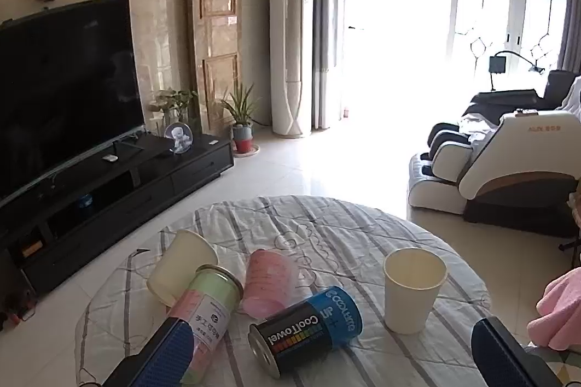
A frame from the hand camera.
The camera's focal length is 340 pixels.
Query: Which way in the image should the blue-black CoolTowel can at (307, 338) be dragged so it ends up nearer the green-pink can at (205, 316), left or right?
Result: left
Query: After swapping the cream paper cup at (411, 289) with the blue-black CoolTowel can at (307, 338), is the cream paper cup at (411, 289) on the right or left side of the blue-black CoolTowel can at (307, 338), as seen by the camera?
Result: left
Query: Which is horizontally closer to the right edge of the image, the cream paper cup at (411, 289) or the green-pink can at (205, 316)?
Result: the cream paper cup
